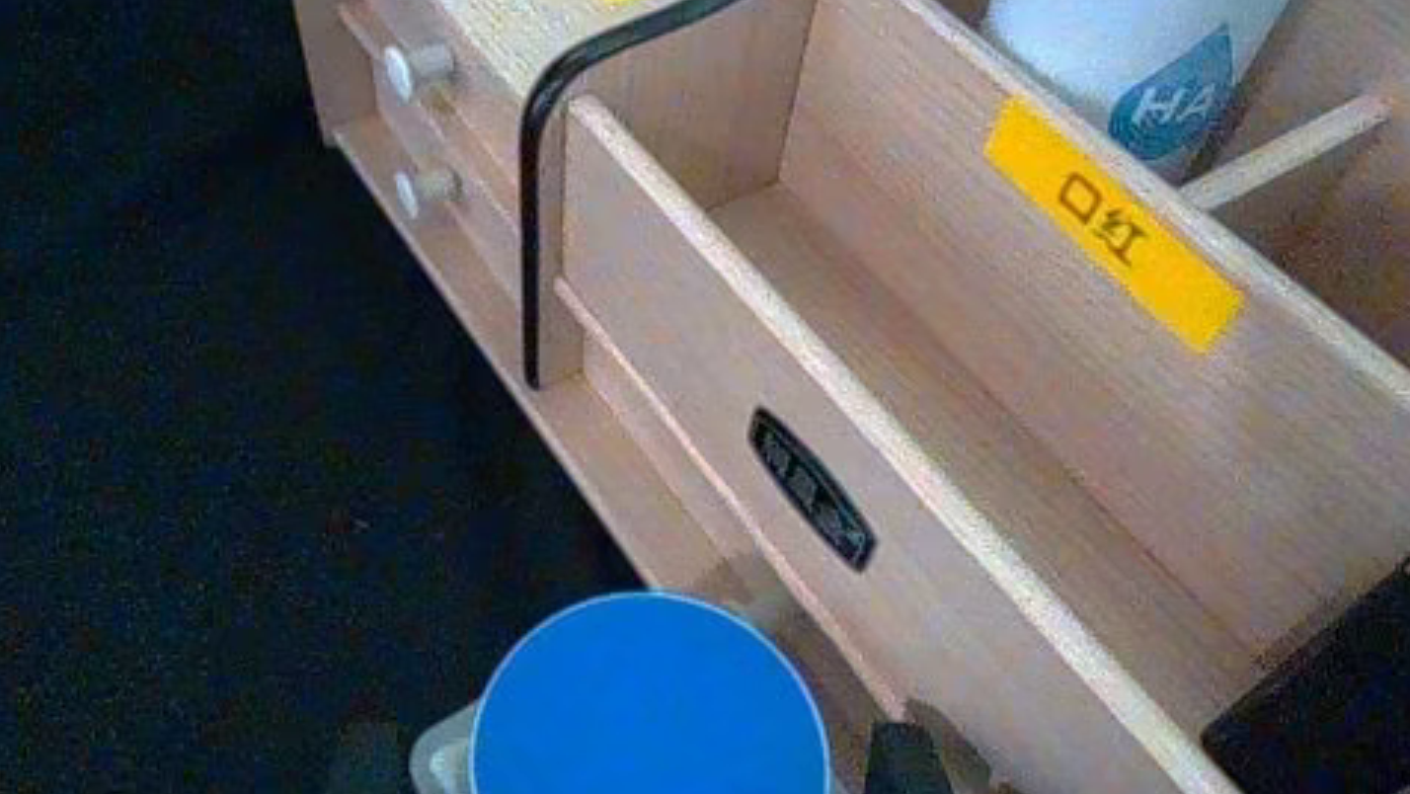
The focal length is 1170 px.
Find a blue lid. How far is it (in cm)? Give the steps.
Location: (650, 762)
Edge pixels: (472, 768), (827, 768)
Apparent size = 827 - 472 = 355 px
True size ~ 5.2 cm
Distance = focal length * true size / apparent size = 1170 * 5.2 / 355 = 17.1 cm
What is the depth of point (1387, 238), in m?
0.204
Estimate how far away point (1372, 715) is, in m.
0.150
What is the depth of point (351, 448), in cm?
26.6
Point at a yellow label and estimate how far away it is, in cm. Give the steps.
Location: (1135, 250)
Edge pixels: (997, 123), (1224, 330)
Apparent size = sqrt((1224 - 997)**2 + (330 - 123)**2) = 307 px
True size ~ 5.0 cm
Distance = focal length * true size / apparent size = 1170 * 5.0 / 307 = 19.1 cm
